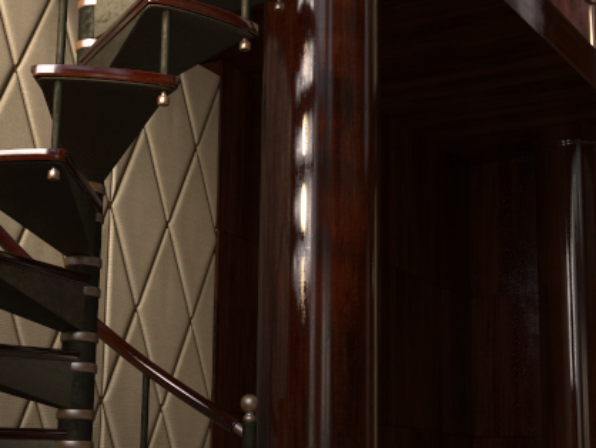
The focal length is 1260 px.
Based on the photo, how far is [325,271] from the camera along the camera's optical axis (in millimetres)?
3077

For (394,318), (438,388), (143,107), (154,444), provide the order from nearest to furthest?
(143,107)
(154,444)
(394,318)
(438,388)

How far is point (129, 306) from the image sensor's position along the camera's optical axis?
3.82m

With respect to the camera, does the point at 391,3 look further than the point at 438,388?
No

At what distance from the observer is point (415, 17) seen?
4.04 meters

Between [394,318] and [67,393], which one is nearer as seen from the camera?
[67,393]

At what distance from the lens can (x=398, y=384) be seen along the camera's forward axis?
489 cm

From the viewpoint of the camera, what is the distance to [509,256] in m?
5.58

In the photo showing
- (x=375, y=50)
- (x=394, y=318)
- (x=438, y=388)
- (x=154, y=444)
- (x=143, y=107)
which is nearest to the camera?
(x=143, y=107)

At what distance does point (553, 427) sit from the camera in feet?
16.3

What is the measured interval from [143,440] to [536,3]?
204cm

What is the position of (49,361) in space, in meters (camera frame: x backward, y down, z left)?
(-2.67, 0.29, 0.53)

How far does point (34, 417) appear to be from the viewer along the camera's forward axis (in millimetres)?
3404

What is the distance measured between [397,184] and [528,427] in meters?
1.22

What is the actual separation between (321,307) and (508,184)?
276cm

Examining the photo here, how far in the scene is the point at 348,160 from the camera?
3.15 metres

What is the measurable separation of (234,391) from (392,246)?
3.33 feet

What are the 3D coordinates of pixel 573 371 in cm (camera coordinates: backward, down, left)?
(-495, 57, -107)

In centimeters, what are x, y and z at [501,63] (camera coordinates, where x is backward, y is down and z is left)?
(-446, -56, -71)

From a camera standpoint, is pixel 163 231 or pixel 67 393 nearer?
pixel 67 393

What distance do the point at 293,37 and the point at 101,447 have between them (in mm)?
1323

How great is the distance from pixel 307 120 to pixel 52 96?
2.78ft

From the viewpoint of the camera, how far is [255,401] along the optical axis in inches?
118
